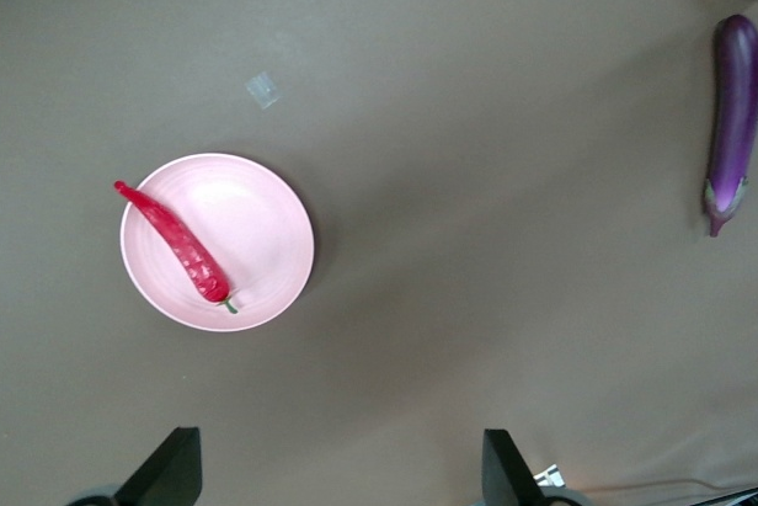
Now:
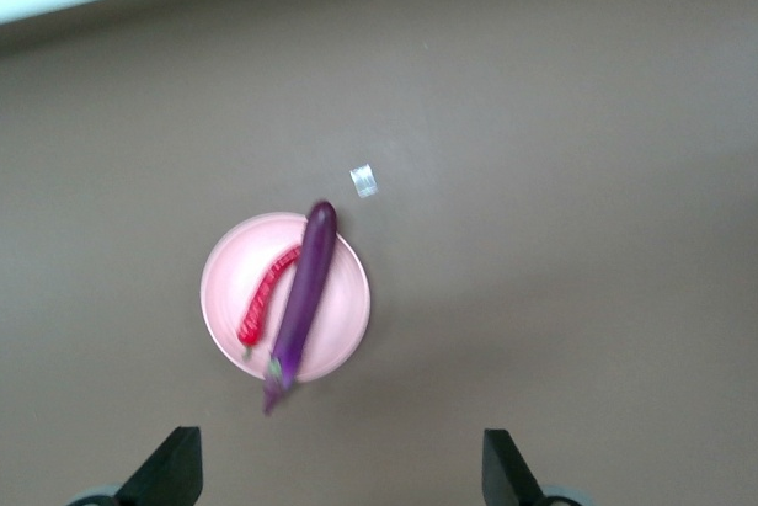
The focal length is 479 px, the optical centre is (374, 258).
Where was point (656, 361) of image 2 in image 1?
[606, 198]
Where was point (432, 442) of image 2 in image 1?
[410, 334]
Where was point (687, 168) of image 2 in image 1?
out of view
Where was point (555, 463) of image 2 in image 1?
[528, 318]
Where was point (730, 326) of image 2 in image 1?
[671, 144]
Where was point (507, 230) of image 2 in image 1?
[434, 104]
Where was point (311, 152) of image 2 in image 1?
[190, 70]
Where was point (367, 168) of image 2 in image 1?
[262, 73]
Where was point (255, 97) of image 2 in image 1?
[95, 18]
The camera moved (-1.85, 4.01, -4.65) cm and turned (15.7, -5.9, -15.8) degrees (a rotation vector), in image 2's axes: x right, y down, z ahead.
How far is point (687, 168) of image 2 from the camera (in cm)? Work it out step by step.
Same point in image 1: out of view, so can't triangulate
Depth by eye ≈ 56.1 cm
